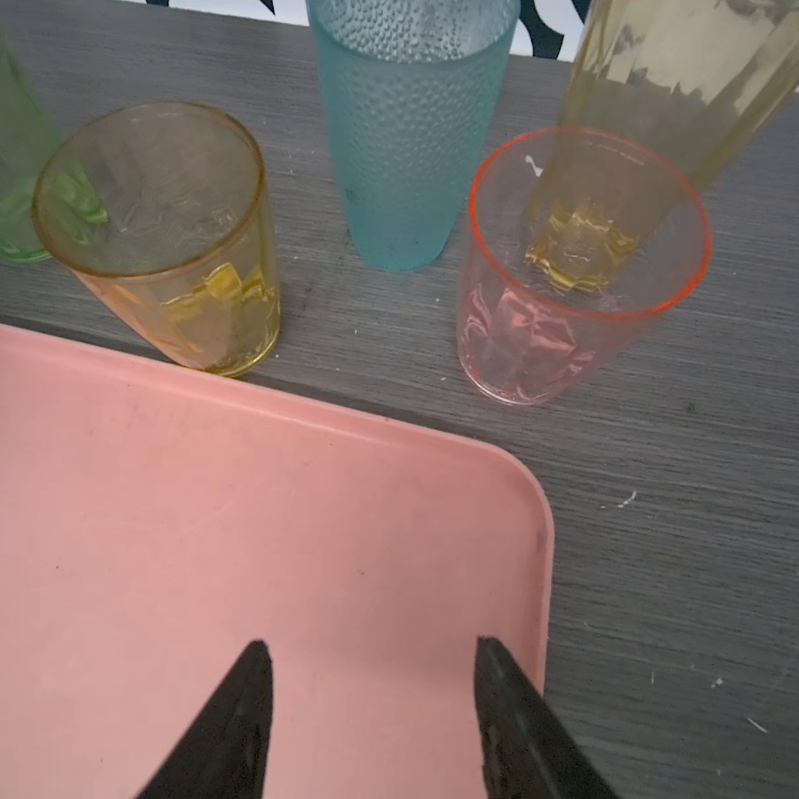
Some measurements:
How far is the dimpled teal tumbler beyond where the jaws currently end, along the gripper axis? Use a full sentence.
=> Moving straight along its axis, the tool tip reaches the level of the dimpled teal tumbler after 6 inches.
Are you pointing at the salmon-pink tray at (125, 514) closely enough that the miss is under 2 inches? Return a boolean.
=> False
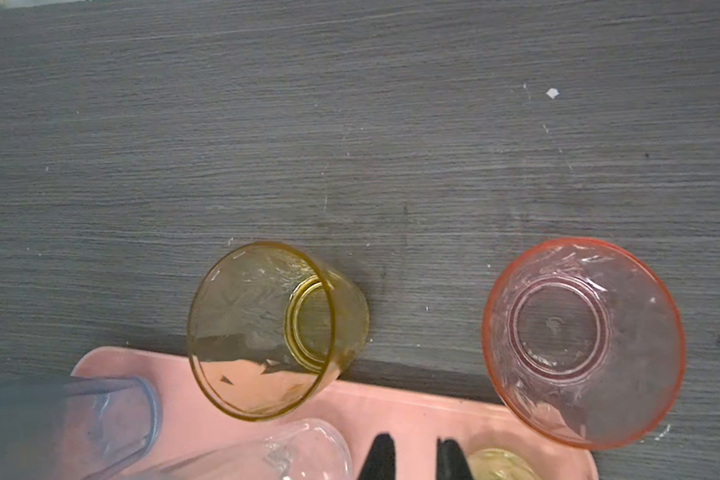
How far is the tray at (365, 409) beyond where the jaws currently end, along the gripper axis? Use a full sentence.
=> Moving straight along its axis, the tool tip reaches the level of the tray after 5 inches.
